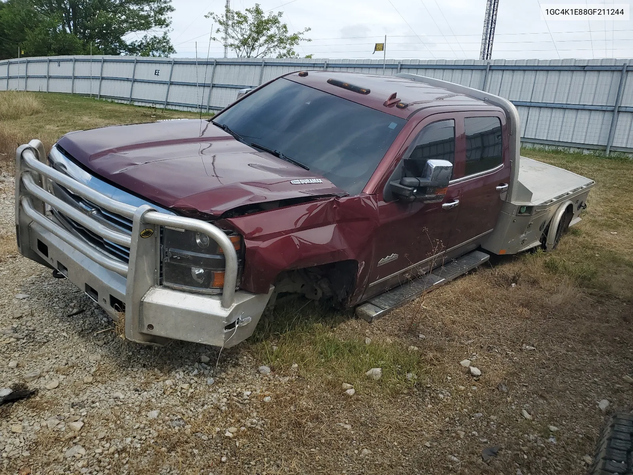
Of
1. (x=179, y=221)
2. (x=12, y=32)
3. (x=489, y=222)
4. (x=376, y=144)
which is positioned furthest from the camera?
(x=12, y=32)

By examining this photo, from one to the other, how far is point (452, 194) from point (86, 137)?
2.88 metres

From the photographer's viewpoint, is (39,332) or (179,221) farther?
(39,332)

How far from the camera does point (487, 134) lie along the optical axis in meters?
4.93

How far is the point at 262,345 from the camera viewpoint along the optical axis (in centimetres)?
363

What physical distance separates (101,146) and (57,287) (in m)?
1.37

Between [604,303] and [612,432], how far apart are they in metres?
2.62

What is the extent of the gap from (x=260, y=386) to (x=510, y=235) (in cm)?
348

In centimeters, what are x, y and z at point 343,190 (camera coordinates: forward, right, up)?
(355, 18, 32)

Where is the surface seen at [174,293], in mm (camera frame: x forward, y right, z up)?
(2908, -791, -309)

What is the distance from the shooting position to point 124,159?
3.27 metres

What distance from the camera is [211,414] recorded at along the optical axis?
2994mm

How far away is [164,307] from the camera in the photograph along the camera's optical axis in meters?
2.85

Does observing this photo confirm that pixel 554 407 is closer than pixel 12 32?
Yes

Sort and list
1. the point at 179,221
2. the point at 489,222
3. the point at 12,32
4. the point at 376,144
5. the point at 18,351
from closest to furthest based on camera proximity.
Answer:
1. the point at 179,221
2. the point at 18,351
3. the point at 376,144
4. the point at 489,222
5. the point at 12,32

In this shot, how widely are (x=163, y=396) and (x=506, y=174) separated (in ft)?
12.6

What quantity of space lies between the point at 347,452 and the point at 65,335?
204cm

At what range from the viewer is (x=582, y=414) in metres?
3.45

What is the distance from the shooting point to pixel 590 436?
324cm

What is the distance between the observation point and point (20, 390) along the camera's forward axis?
295cm

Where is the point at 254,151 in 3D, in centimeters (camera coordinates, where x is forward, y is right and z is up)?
(394, -47, 65)

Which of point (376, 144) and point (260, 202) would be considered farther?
point (376, 144)

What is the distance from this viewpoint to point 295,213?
3.11 metres
